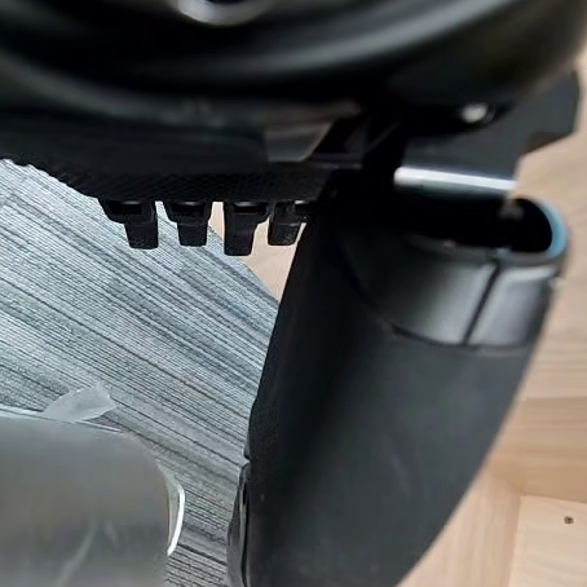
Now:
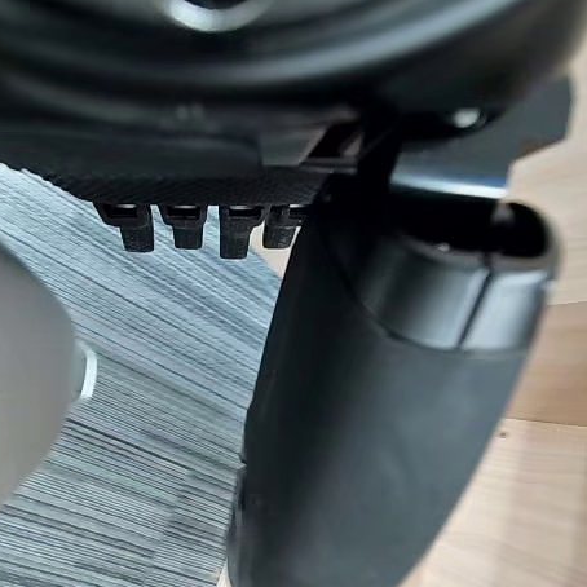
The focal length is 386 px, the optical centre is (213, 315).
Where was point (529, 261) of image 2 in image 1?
on the gripper
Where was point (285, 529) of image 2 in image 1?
on the gripper
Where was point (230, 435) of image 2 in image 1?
hidden
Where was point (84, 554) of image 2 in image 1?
out of view
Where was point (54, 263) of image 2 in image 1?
[89, 332]
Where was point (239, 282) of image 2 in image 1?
hidden
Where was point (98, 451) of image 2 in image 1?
hidden
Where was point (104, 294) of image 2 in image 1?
[139, 365]
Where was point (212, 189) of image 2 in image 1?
on the gripper
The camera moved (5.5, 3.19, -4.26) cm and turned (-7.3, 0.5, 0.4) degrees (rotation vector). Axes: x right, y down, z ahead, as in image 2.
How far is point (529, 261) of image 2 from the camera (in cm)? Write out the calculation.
In image 1: it moves with the camera, so can't triangulate
Estimated depth ≈ 4.5 cm
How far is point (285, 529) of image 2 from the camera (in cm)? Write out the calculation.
In image 1: it moves with the camera, so can't triangulate
Estimated depth ≈ 6.3 cm
